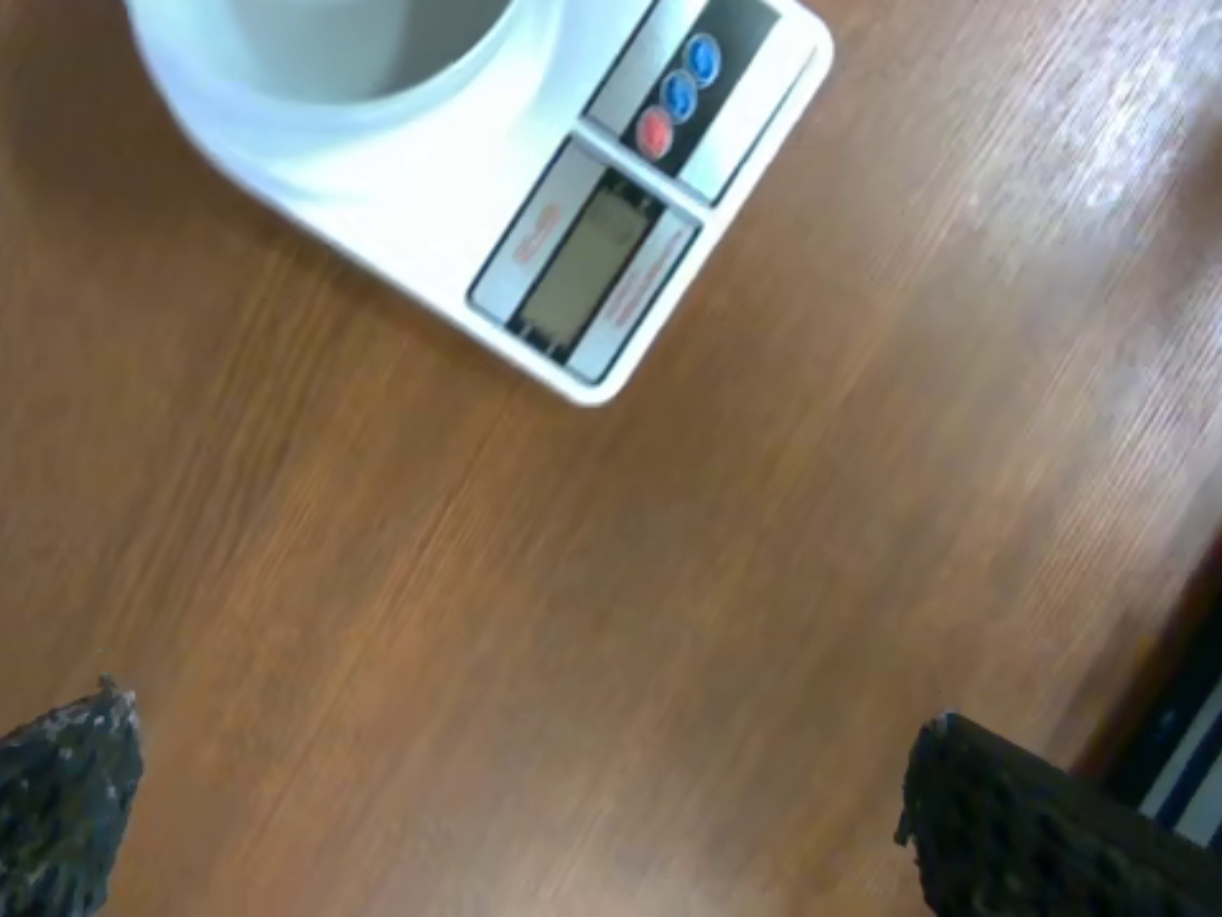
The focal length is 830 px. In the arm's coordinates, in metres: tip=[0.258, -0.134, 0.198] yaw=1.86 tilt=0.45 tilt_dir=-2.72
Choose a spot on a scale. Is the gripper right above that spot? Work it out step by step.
Scale: at (599, 243)
Going straight down, the gripper lands at: (569, 544)
Error right in the picture: about 0.010 m
Error up in the picture: about 0.106 m
Picture right, in the arm's axes = (cos(yaw), sin(yaw)) = (cos(1.86), sin(1.86)) = (-0.285, 0.958)
Picture up, in the arm's axes = (-sin(yaw), cos(yaw)) = (-0.958, -0.285)
Move = error right * picture right + error up * picture up = 0.010 * (-0.285, 0.958) + 0.106 * (-0.958, -0.285) = (-0.104, -0.021) m
New position = tip + move = (0.258, -0.134) + (-0.104, -0.021) = (0.154, -0.155) m
Distance to move = sqrt((-0.104)^2 + (-0.021)^2) = 0.106 m
Lined up (within 0.02 m)? 0.106 >= 0.02, so no
